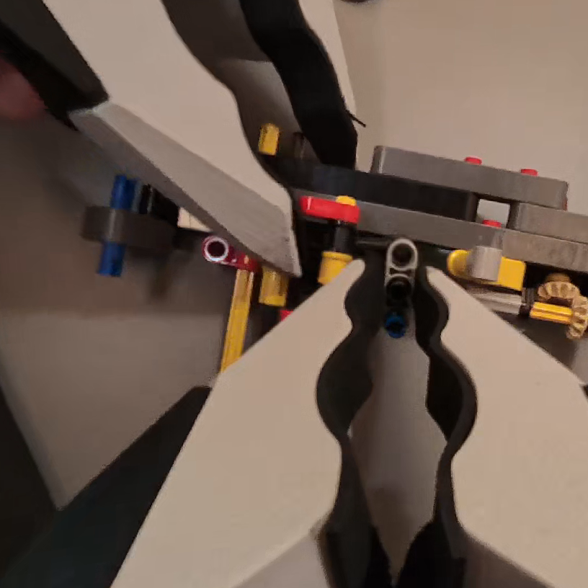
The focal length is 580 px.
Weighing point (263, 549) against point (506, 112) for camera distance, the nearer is point (263, 549).
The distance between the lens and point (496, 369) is 93mm.
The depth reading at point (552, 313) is 151mm.
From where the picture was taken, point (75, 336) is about 168mm away.
